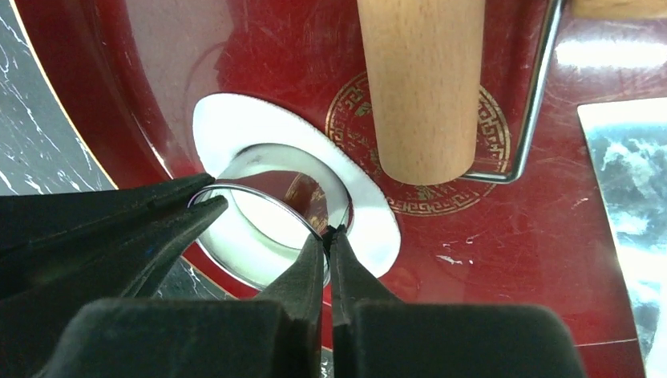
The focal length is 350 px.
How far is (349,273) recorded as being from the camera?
0.315 ft

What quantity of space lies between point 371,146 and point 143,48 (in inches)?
4.15

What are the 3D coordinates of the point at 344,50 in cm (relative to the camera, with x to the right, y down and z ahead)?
(0.4, -4.7, 11.8)

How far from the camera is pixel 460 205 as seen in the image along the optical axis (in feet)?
0.470

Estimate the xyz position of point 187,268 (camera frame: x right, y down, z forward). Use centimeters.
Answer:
(-11.9, 6.5, 28.1)

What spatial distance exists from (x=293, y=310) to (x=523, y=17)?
0.097m

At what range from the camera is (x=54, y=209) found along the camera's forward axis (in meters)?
0.099

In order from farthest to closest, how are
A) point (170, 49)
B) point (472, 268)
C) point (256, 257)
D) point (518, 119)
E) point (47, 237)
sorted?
point (256, 257)
point (472, 268)
point (170, 49)
point (518, 119)
point (47, 237)

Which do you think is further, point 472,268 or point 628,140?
point 472,268

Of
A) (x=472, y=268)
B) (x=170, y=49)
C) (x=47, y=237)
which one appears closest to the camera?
(x=47, y=237)

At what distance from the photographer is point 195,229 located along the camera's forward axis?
14.0cm

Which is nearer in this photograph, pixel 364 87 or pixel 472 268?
pixel 364 87

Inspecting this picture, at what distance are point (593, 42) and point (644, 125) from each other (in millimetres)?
30

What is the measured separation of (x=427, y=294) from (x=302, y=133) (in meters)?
0.112

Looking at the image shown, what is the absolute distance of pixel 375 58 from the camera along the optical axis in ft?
0.288

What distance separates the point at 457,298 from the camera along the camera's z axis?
0.183 metres

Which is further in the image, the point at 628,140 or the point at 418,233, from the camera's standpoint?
the point at 418,233

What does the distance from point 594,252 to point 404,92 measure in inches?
4.28

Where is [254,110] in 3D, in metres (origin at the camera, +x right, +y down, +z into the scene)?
(-0.033, -0.033, 0.147)

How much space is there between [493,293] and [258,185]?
12.5cm

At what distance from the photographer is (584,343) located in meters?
0.170

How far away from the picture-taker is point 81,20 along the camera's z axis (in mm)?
140

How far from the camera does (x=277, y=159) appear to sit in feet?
0.503
